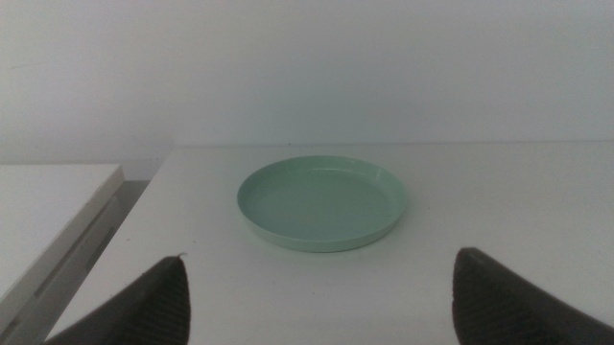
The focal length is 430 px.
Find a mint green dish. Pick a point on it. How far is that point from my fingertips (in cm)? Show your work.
Where the fingertips would meet: pixel (325, 278), depth ~ 11.9 cm
Mint green dish: pixel (322, 201), depth ~ 48.4 cm
Ahead = object depth - fingertip depth = 48.4 - 11.9 = 36.5 cm
Right of the fingertips ~ 0.9 cm
Down from the fingertips ~ 0.2 cm
Straight-line distance = sqrt(ahead**2 + right**2 + down**2) = sqrt(36.5**2 + 0.9**2 + 0.2**2) = 36.5 cm
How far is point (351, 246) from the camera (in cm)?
40.6
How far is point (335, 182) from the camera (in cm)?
52.2
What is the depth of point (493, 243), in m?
0.414
